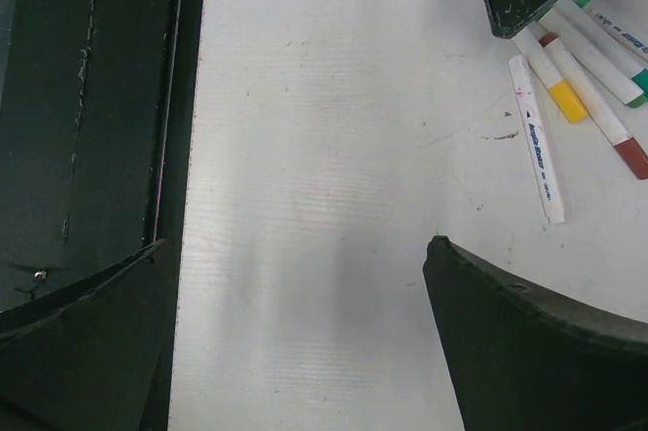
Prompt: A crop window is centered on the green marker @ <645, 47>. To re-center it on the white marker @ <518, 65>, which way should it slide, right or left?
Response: Left

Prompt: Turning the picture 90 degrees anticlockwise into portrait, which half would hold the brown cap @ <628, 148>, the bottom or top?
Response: Top

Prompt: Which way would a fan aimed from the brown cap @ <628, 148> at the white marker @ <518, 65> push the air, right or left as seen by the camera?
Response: Left

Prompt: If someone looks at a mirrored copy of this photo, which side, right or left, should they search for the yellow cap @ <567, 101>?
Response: Left

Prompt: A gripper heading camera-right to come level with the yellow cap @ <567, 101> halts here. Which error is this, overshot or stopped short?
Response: Stopped short

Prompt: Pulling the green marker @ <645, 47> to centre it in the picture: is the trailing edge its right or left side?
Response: Right

